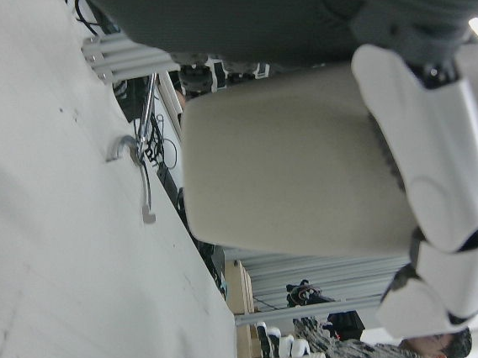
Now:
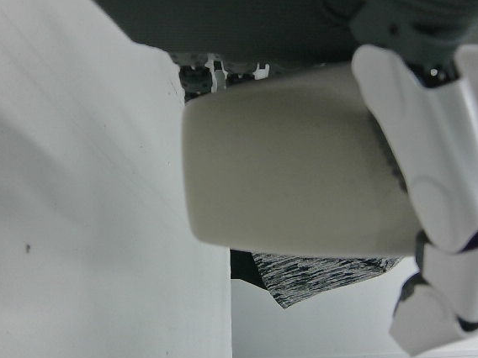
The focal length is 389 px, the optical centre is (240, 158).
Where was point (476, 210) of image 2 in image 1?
moved
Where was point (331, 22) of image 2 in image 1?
on the gripper
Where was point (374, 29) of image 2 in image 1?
on the gripper
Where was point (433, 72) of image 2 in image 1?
on the gripper
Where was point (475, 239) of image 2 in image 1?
on the gripper
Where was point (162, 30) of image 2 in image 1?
on the gripper
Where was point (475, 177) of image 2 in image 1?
moved
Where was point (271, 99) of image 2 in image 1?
moved
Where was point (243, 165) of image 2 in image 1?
moved
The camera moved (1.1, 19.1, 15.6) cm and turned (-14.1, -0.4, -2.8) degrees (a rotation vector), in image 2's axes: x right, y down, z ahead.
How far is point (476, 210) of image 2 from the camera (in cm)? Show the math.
Same point in image 1: it moved, so can't triangulate
Estimated depth ≈ 7.6 cm
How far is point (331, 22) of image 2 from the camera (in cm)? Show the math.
Same point in image 1: it moves with the camera, so can't triangulate
Estimated depth ≈ 8.9 cm
